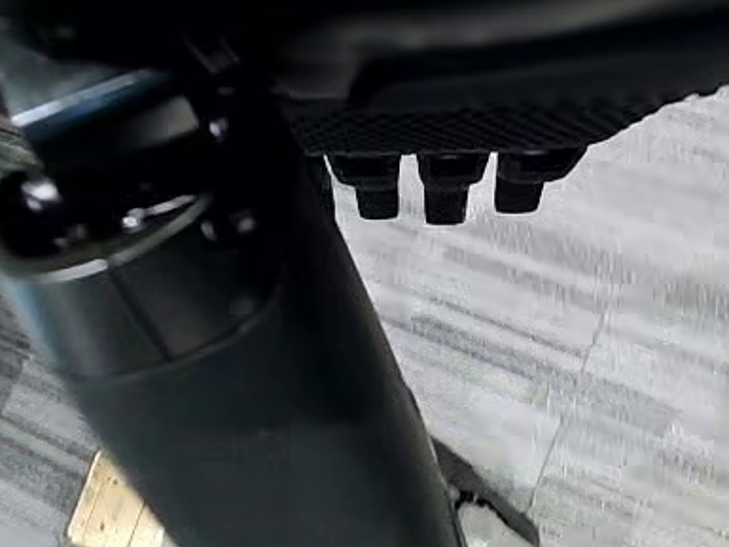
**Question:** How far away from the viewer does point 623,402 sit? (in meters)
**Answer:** 0.578 meters

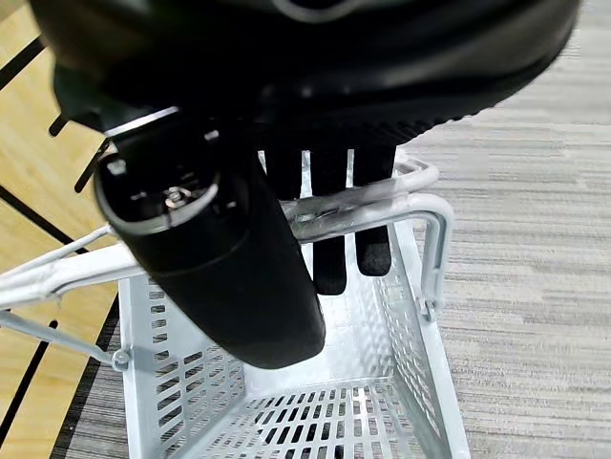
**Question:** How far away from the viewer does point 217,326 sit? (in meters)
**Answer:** 0.073 meters

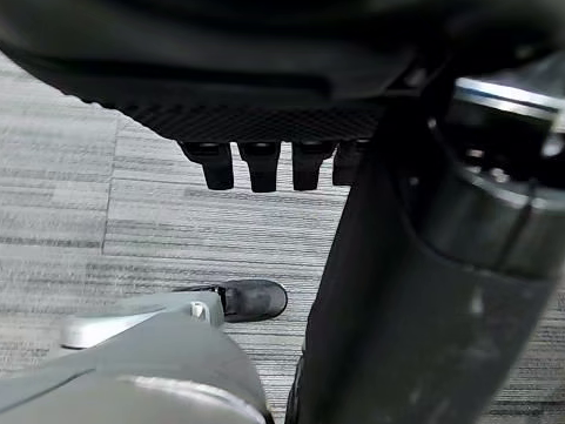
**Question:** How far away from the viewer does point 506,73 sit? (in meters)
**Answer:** 0.054 meters

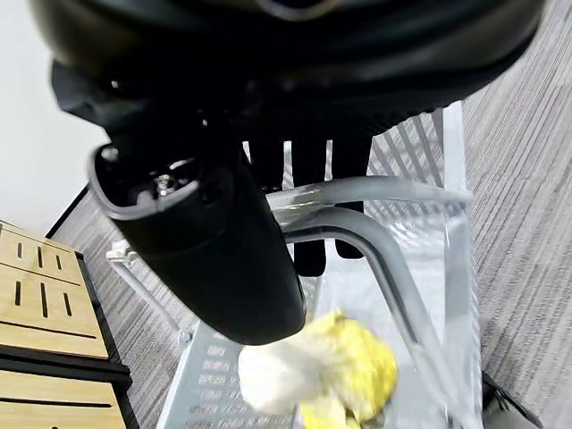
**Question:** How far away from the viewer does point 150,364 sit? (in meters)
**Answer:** 1.038 meters

